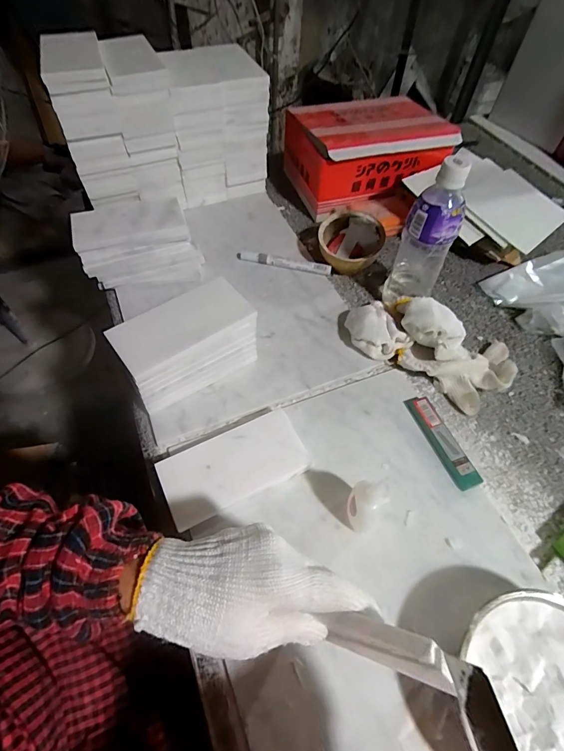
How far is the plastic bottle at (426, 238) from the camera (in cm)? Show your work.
Endpoints: (461, 152), (402, 299)
True size ~ 20.4 cm
Size in pixels = sqrt((461 - 402)**2 + (299 - 152)**2) = 158 px
Focal length ~ 380 px
Distance from the camera = focal length * true size / size in pixels = 380 * 20.4 / 158 = 49.1 cm
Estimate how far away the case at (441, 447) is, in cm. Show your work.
Endpoints: (413, 398), (473, 488)
True size ~ 12.4 cm
Size in pixels = sqrt((473 - 413)**2 + (488 - 398)**2) = 108 px
Distance from the camera = focal length * true size / size in pixels = 380 * 12.4 / 108 = 43.6 cm
